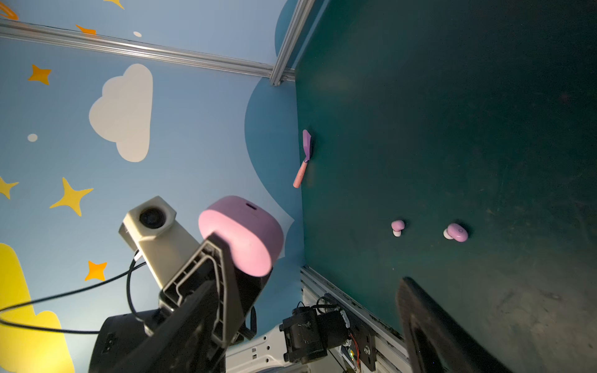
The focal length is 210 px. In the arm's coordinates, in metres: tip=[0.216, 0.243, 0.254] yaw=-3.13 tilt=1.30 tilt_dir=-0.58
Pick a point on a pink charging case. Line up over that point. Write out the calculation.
Pink charging case: pixel (243, 224)
Spot straight below the gripper: (575, 243)
Offset right in the image ≈ -0.042 m
Offset up in the image ≈ 0.022 m
Image right, in the arm's axes = (cos(yaw), sin(yaw)) = (cos(-3.13), sin(-3.13)) = (-1.000, -0.012)
Image up, in the arm's axes = (-sin(yaw), cos(yaw)) = (0.012, -1.000)
Move = offset right × image right + offset up × image up = -0.042 × (-1.000, -0.012) + 0.022 × (0.012, -1.000) = (0.042, -0.021) m
New position = tip + move = (0.216, 0.243) + (0.042, -0.021) = (0.258, 0.222) m
Length of the move = √(0.042² + (-0.021)²) = 0.047 m
Lined up before the move (within 0.02 m)? 0.047 ≥ 0.02, so no
